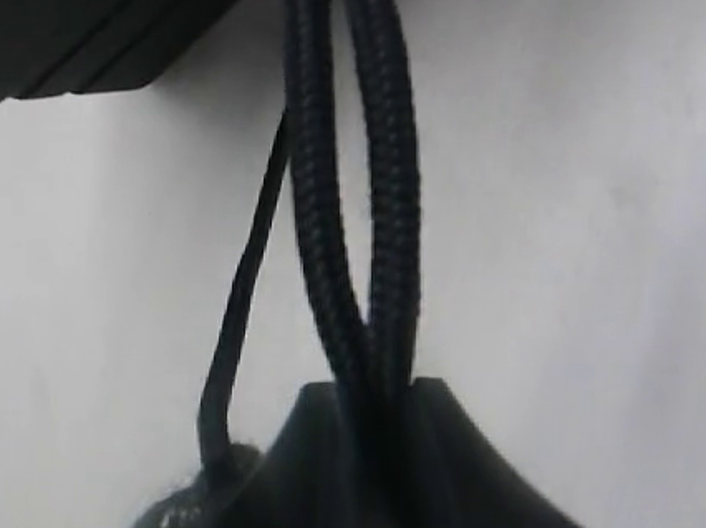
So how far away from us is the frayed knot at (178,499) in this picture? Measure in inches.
15.1 in.

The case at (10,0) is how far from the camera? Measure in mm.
242 mm.

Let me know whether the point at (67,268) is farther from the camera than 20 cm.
Yes.

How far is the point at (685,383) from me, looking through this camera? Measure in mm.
280 mm.

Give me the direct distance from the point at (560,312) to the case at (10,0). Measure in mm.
210 mm.

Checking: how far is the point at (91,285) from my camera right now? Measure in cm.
42.2 cm.

